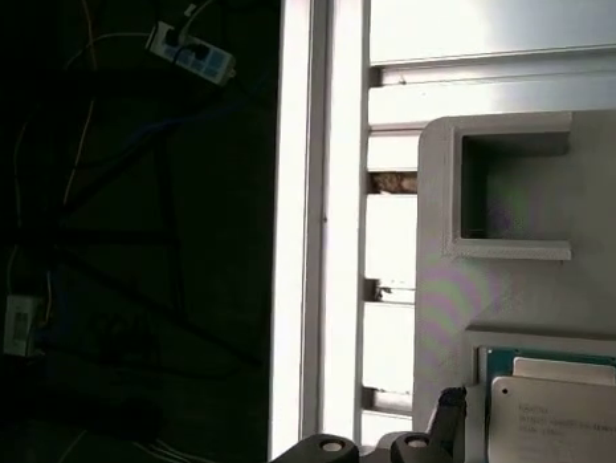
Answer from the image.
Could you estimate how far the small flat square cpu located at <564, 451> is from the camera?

Roughly 136 mm from the viewpoint.

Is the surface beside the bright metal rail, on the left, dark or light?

It is dark.

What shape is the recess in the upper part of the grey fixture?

The recess is roughly rectangular.

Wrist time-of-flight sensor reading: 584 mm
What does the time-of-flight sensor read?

584 mm

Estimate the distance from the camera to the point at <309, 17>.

Around 186 mm.

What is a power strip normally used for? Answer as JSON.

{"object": "power strip", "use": "supplying power to several electrical devices from one outlet"}

